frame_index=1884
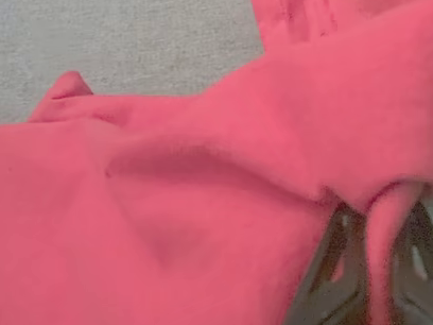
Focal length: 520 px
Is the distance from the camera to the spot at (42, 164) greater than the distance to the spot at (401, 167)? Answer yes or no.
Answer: Yes
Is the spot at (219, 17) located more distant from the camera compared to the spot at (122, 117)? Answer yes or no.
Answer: Yes
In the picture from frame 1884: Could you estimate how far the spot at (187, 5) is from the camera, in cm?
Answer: It's roughly 29.2 cm from the lens.
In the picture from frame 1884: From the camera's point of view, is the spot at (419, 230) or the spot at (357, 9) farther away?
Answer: The spot at (357, 9) is more distant.
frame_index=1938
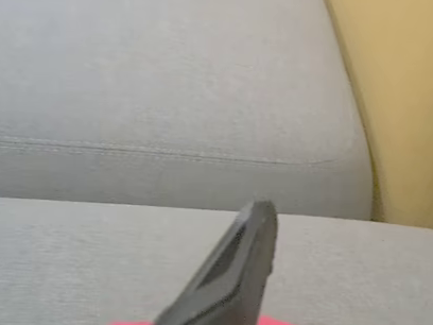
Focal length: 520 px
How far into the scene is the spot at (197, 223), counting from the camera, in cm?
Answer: About 41.2 cm.
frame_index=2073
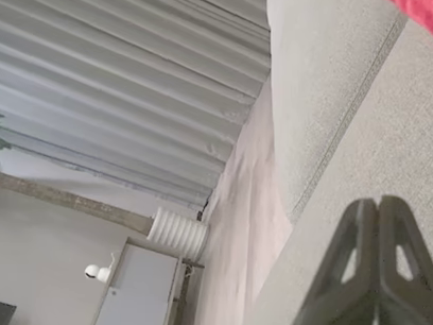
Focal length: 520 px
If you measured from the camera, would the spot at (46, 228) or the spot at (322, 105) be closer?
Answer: The spot at (322, 105) sits closer.
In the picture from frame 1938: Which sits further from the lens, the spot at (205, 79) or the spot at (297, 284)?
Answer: The spot at (205, 79) is more distant.
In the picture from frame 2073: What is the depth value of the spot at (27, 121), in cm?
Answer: About 434.4 cm from the camera.
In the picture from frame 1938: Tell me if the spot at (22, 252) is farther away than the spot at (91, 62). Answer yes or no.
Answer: No
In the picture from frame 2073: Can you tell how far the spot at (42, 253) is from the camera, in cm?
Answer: I'd estimate 357.7 cm.
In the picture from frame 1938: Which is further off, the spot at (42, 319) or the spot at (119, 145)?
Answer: The spot at (119, 145), it's more distant.
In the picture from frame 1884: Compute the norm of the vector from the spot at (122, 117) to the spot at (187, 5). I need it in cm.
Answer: About 10.6 cm.
